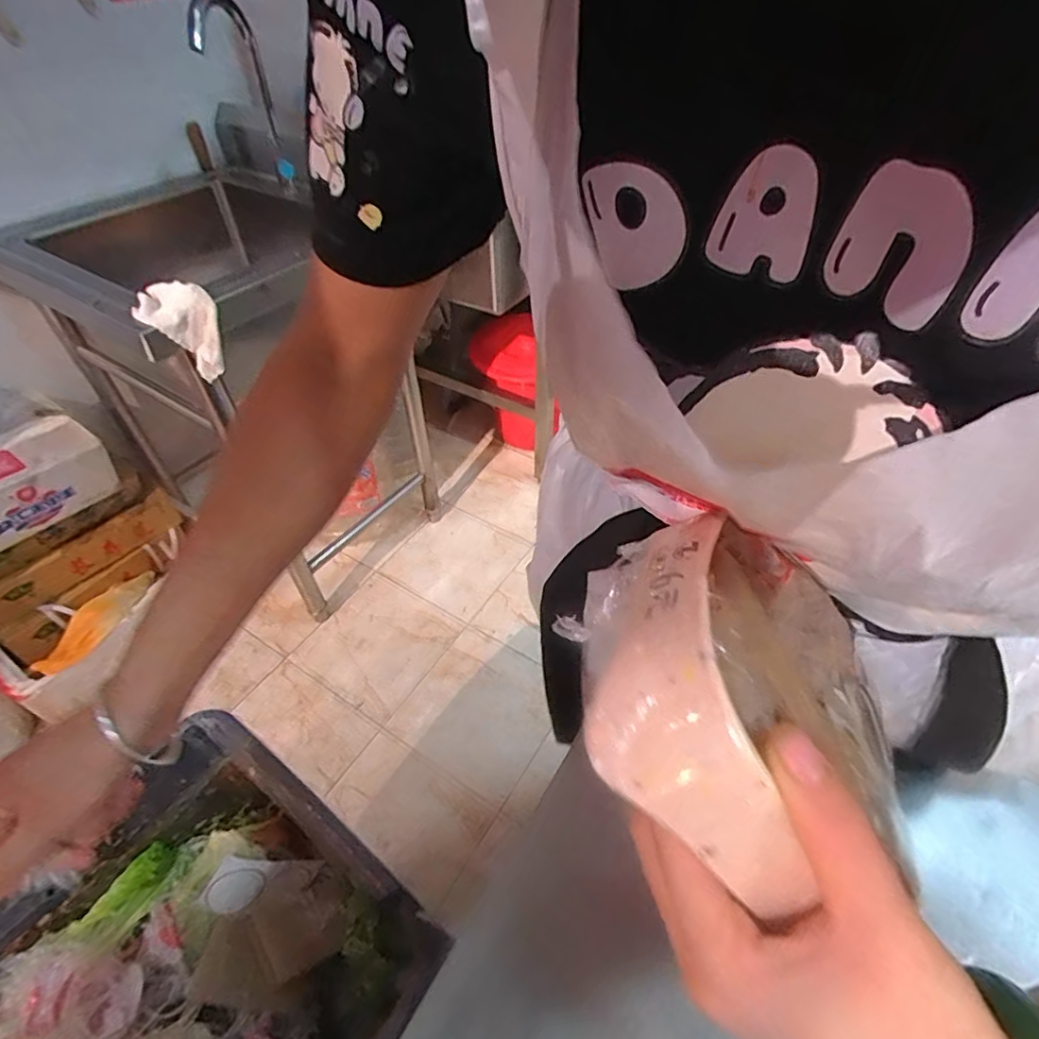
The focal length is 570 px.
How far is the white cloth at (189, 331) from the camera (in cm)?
83.3
